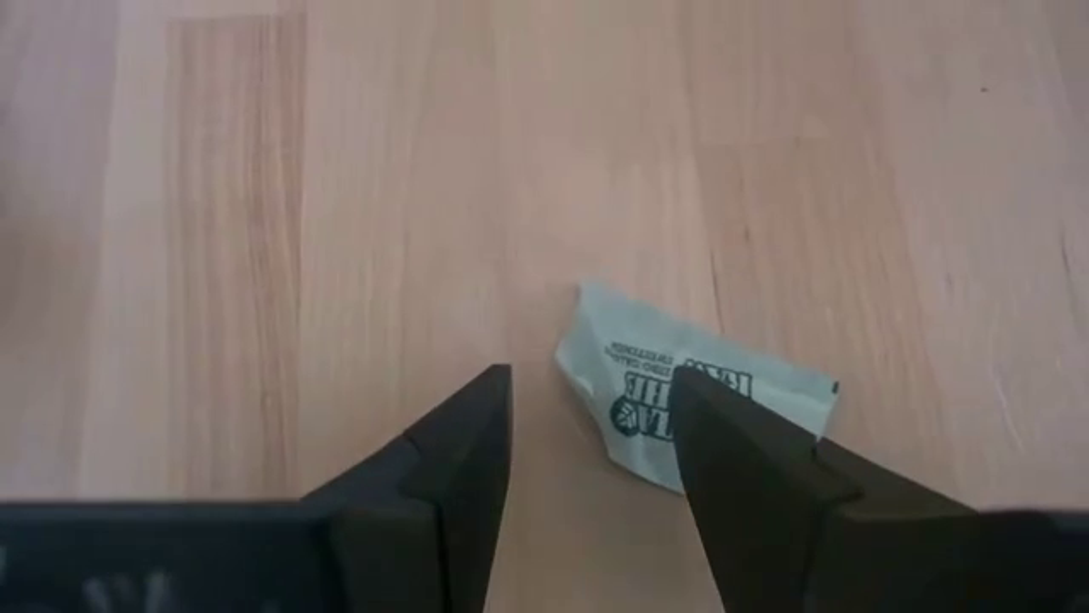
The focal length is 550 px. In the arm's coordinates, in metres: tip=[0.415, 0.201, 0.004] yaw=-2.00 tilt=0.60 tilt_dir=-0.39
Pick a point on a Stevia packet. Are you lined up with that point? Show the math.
Stevia packet: pixel (644, 380)
Where the gripper would land if lowered vertically: (594, 404)
Error right in the image ≈ 0.011 m
Error up in the image ≈ 0.005 m
Image right, in the arm's axes = (cos(yaw), sin(yaw)) = (cos(-2.00), sin(-2.00)) = (-0.416, -0.909)
Image up, in the arm's axes = (-sin(yaw), cos(yaw)) = (0.909, -0.416)
Move = error right × image right + error up × image up = 0.011 × (-0.416, -0.909) + 0.005 × (0.909, -0.416) = (0.000, -0.012) m
Target = tip + move = (0.415, 0.201) + (0.000, -0.012) = (0.415, 0.189) m
Length of the move = √(0.000² + (-0.012)²) = 0.012 m
Lined up (within 0.02 m)? 0.012 < 0.02, so yes
